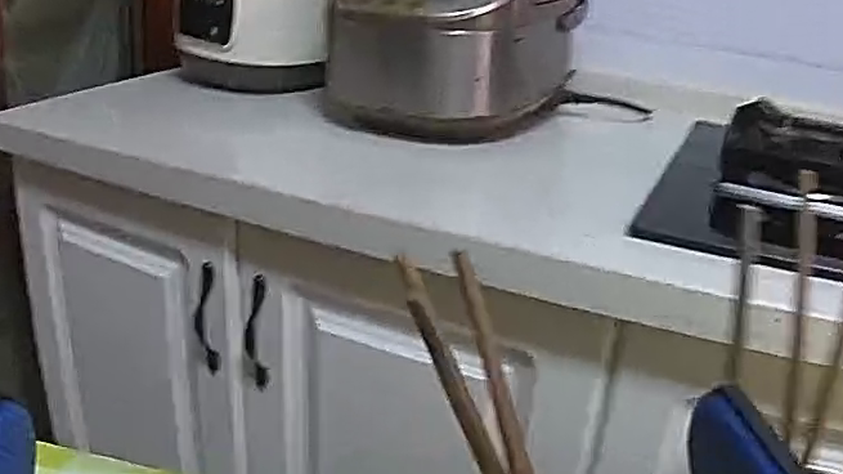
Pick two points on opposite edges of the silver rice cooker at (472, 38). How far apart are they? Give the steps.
Physical span ≈ 30.0 cm
Opposite edges: (325, 25), (573, 48)
Span in pixels = √((573 - 325)² + (48 - 25)²) = 249 px
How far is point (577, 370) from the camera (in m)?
0.627
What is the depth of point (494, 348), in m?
0.257
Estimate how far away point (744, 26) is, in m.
0.997
